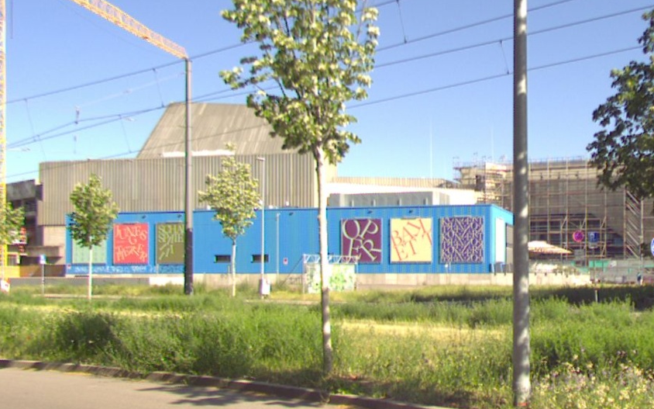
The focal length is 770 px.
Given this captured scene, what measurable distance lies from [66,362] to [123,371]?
215cm

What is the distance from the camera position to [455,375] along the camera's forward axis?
8772mm

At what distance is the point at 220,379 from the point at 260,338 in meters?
1.30

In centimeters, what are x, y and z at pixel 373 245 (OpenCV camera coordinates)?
(492, 407, 7912)

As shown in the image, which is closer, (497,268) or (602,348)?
(602,348)

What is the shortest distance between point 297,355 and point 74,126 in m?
21.5

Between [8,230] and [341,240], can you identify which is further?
[341,240]

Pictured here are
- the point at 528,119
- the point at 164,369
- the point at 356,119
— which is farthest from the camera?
the point at 164,369

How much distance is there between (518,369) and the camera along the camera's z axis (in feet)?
24.4

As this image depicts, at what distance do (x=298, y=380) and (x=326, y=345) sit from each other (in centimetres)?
55

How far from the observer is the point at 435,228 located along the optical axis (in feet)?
252

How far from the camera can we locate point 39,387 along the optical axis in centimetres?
1164

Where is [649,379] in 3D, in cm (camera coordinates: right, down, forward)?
(309, 162, 695)

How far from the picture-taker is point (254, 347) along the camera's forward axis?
38.2ft

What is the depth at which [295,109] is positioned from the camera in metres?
9.62

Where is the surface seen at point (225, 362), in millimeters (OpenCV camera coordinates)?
(-1399, 2192, 11296)

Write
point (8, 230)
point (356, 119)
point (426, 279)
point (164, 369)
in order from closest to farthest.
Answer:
1. point (356, 119)
2. point (164, 369)
3. point (8, 230)
4. point (426, 279)

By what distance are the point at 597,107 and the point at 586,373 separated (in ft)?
87.3

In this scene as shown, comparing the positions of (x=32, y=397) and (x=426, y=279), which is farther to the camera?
(x=426, y=279)

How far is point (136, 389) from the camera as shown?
10832 mm

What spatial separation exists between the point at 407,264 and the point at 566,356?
69571mm

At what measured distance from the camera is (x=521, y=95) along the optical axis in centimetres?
769

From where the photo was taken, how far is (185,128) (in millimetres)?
33375
